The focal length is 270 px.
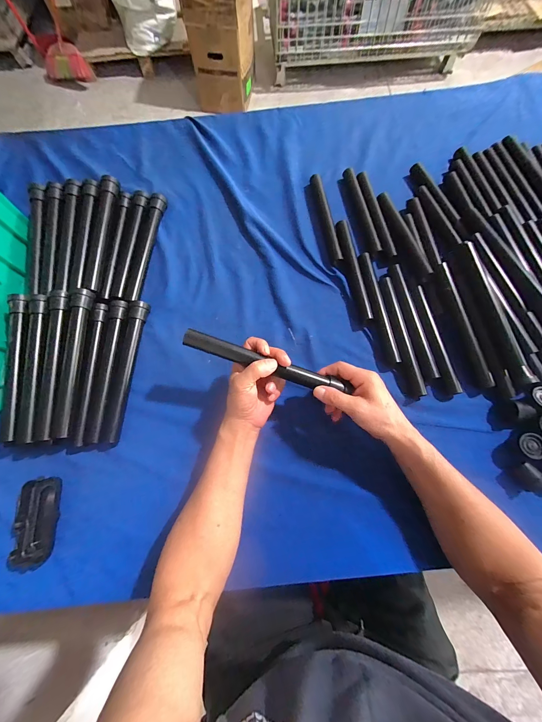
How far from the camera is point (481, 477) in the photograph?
1.327 ft

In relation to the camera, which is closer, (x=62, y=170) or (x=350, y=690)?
(x=350, y=690)

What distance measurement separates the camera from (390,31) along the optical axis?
1364 millimetres

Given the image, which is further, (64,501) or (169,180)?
(169,180)

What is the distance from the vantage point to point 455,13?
51.89 inches

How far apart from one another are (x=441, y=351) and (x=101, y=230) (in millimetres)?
652

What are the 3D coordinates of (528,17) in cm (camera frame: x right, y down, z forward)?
(132.0, -176.2, 139.5)

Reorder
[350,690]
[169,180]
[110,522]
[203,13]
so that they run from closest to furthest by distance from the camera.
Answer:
1. [350,690]
2. [110,522]
3. [169,180]
4. [203,13]

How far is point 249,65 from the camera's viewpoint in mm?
1424

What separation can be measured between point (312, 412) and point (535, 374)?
0.351 metres

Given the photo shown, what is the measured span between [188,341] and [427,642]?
0.592m

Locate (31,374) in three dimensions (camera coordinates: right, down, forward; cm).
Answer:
(-38.2, 2.3, 42.2)

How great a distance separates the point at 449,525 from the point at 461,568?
5.5 cm

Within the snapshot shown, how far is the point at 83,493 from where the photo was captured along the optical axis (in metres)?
0.408

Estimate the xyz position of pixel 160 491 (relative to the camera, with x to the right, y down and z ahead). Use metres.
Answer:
(-0.173, 0.205, 0.415)

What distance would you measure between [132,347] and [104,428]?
0.142 m

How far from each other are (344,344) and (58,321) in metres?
0.488

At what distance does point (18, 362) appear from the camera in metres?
0.426

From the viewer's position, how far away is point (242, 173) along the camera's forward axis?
23.39 inches

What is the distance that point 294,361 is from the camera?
474 mm

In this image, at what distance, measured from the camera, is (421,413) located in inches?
17.19

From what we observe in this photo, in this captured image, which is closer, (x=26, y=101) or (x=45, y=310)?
(x=45, y=310)

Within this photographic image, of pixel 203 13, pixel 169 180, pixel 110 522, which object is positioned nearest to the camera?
pixel 110 522
